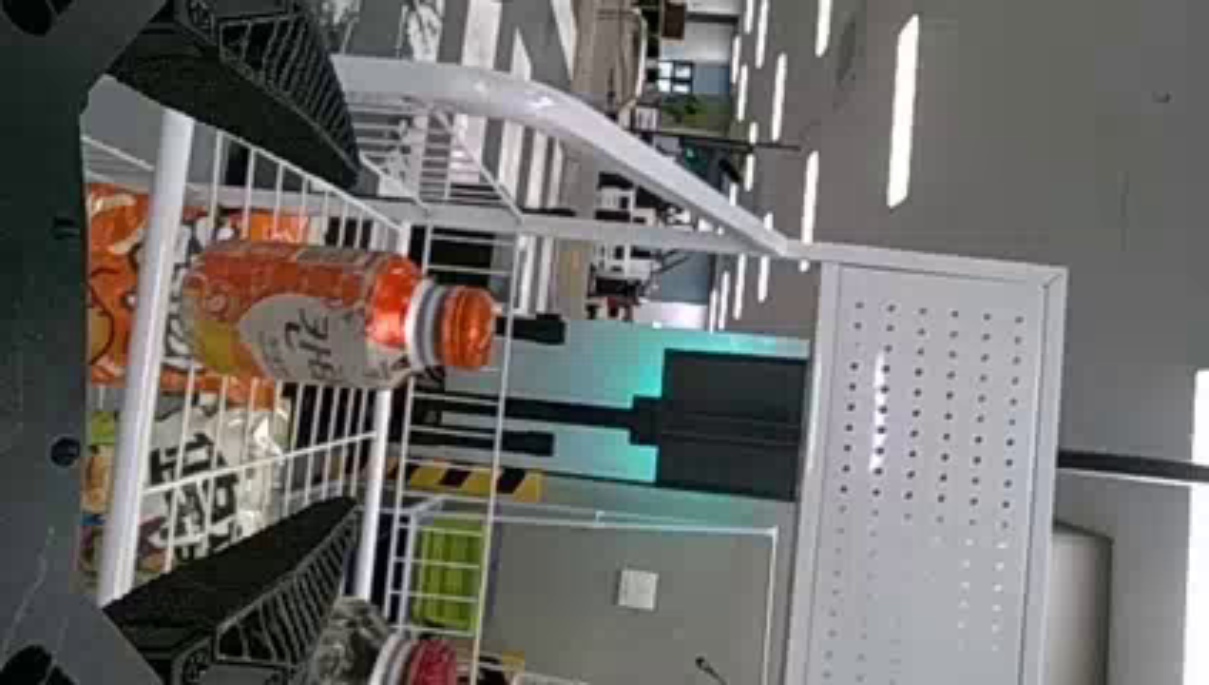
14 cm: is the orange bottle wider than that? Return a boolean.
False
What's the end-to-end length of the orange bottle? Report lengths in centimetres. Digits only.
13.6
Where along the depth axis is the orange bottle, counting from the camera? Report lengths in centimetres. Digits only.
25.8
